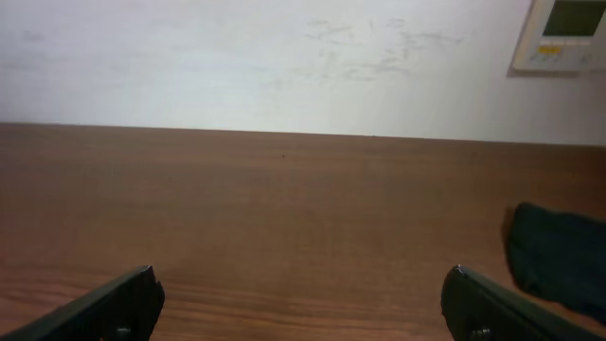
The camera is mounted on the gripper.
Comparing how far the point at (x=407, y=185) and the point at (x=16, y=55) are from the camera, the nearer is the point at (x=407, y=185).
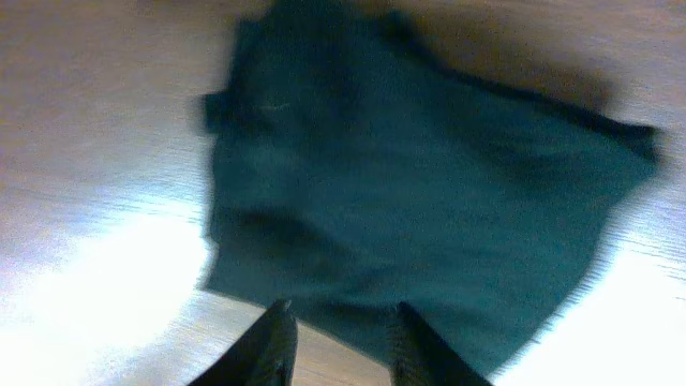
Comparing how far the point at (x=561, y=248) and the point at (x=212, y=220) are from the camera, the nearer is the point at (x=561, y=248).
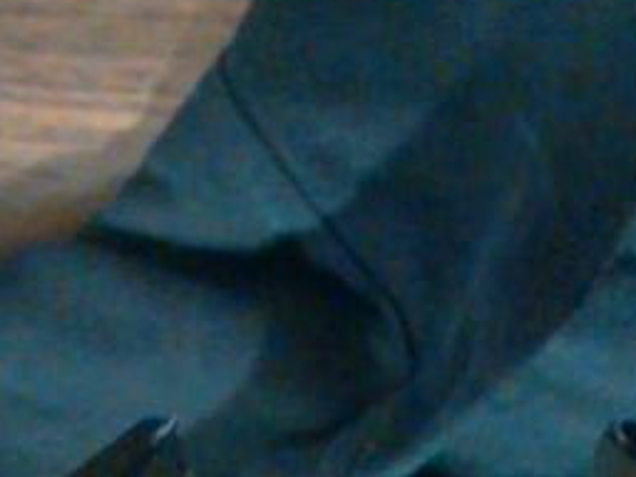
Comparing how far the point at (x=40, y=197) and the point at (x=358, y=463) are from the camera, the nearer is the point at (x=358, y=463).
